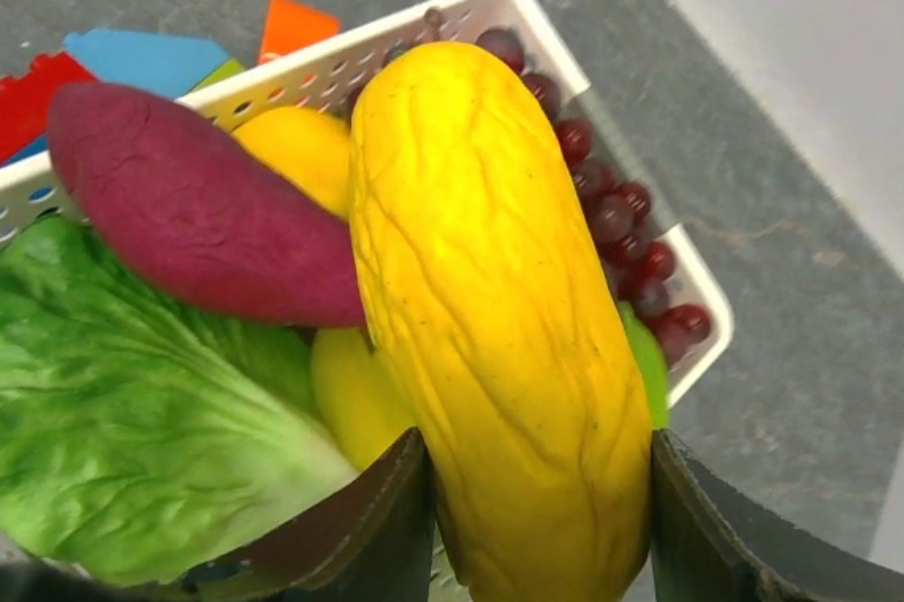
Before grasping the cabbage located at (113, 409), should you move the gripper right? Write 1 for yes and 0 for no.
0
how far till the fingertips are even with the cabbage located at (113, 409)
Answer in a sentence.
Depth-wise, along the approach, the cabbage located at (113, 409) lies in front of the fingers by 2.6 cm.
